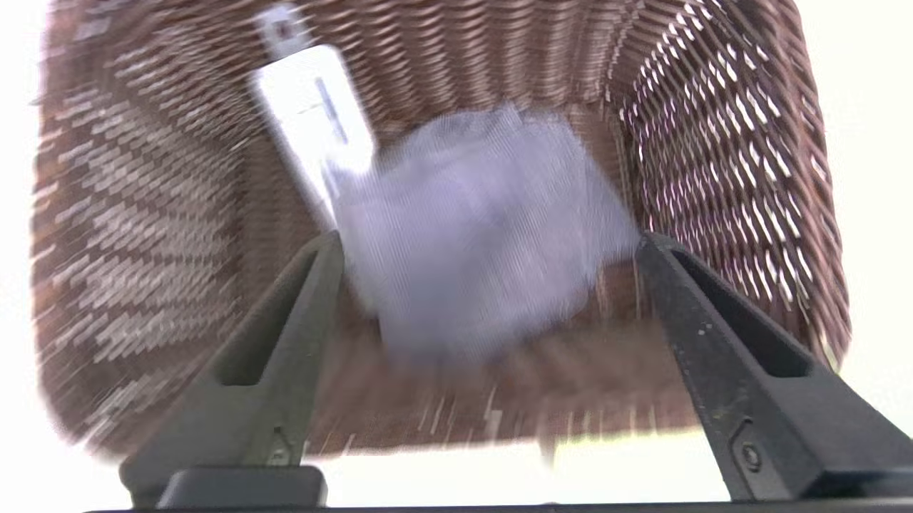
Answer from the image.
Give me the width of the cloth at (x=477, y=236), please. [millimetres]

Looks like 165 mm.

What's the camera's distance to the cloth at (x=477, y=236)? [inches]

Maybe 10.8 in.

